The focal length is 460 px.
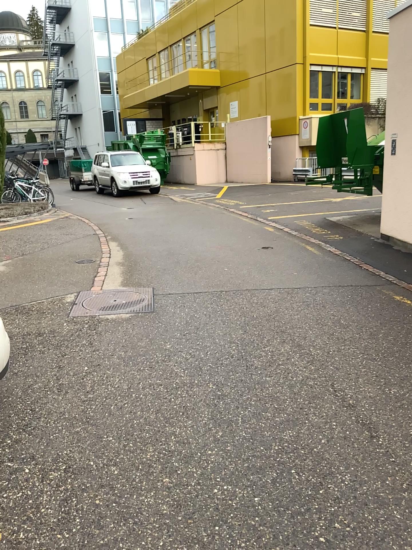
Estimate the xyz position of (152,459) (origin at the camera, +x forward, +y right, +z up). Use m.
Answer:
(2.38, -0.28, -0.99)

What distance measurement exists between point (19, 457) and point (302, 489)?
1465 mm

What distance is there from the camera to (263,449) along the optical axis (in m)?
2.44

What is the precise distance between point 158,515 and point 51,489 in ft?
1.83

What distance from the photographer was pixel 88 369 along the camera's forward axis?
3.36 m

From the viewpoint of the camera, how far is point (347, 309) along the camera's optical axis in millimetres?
4531

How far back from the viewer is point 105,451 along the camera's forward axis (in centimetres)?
245

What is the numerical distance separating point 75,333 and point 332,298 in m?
2.62

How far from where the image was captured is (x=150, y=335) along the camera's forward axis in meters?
3.95

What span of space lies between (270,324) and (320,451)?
1780mm

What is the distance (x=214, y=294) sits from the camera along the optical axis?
4898mm

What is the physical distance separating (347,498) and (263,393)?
0.98m

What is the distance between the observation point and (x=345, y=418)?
2.70m

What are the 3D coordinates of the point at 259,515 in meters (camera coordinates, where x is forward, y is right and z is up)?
(2.01, 0.24, -1.09)

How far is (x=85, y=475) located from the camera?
7.46 ft

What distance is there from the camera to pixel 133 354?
3596mm

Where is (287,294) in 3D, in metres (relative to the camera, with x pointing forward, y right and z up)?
(4.88, 0.88, -0.27)

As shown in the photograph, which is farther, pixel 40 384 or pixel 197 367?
pixel 197 367

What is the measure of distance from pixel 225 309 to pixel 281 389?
152cm
